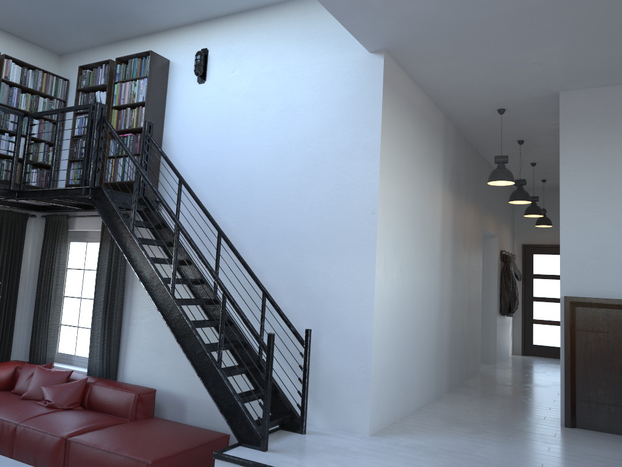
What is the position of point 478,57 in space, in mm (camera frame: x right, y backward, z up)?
(1508, -4850, 1390)

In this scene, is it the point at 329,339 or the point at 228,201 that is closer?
the point at 329,339

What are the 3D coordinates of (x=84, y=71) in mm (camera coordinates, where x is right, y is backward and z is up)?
(-2704, -6415, 1672)

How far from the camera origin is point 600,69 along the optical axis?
4.95 metres

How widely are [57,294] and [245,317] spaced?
3388mm

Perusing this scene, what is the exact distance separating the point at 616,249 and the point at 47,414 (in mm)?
5609

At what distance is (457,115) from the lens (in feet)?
21.4

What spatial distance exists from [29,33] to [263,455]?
5628 millimetres

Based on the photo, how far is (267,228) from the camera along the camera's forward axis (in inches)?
203

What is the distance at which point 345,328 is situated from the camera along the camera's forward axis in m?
4.62

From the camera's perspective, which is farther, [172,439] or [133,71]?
[133,71]

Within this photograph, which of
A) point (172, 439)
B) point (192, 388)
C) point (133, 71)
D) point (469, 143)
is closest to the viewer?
point (172, 439)

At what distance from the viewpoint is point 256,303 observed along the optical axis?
5.10 meters

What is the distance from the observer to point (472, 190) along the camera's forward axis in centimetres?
776

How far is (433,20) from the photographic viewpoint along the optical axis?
4.22 meters

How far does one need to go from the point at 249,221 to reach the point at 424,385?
255 centimetres

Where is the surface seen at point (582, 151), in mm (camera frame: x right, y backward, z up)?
(2718, -5381, 607)

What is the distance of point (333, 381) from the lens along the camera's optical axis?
4613mm

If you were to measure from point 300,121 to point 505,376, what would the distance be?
5164 mm

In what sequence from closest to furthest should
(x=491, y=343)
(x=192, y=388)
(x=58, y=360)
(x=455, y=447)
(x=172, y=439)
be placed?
1. (x=455, y=447)
2. (x=172, y=439)
3. (x=192, y=388)
4. (x=58, y=360)
5. (x=491, y=343)

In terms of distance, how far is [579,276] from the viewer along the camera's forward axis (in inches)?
206

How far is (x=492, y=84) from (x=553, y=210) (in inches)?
242

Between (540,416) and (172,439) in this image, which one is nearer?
(172,439)
